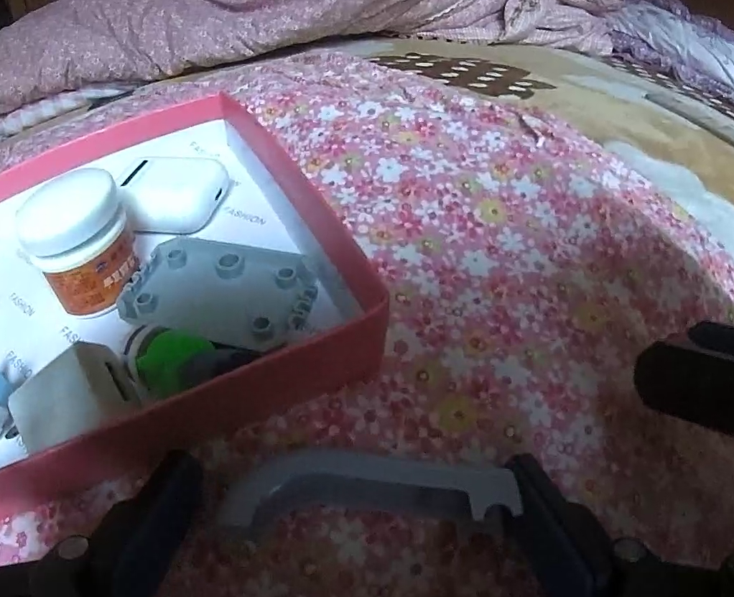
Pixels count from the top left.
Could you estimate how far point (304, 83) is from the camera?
Estimated at 385 mm.
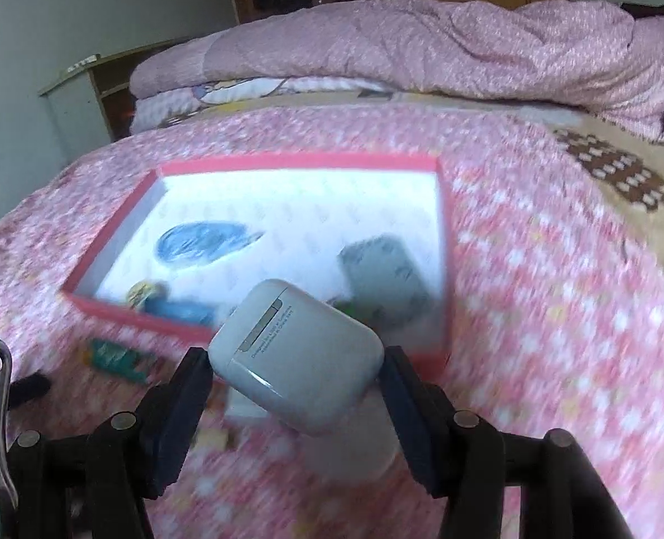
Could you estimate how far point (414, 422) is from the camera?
Estimated at 82 mm.
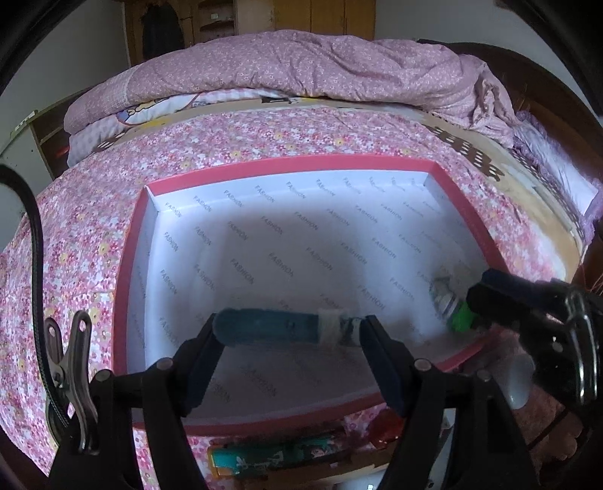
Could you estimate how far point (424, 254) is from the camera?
Estimated at 171 mm.
